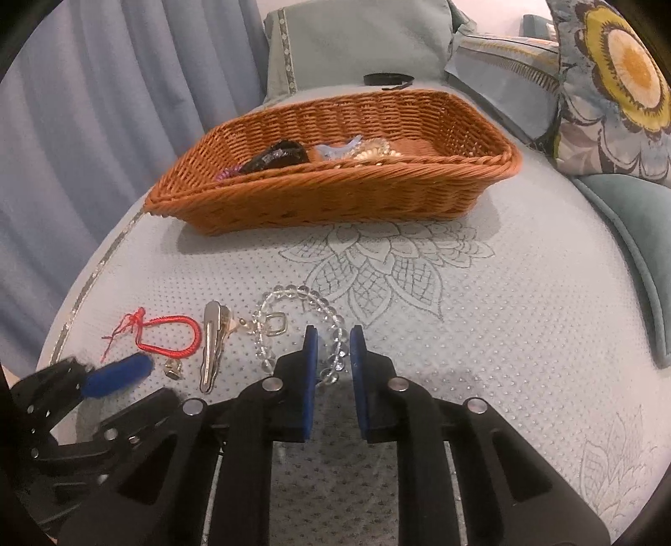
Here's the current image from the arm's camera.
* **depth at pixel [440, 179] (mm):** 124
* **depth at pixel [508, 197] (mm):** 198
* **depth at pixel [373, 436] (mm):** 63
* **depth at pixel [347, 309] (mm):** 146
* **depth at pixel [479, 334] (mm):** 122
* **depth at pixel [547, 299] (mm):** 127
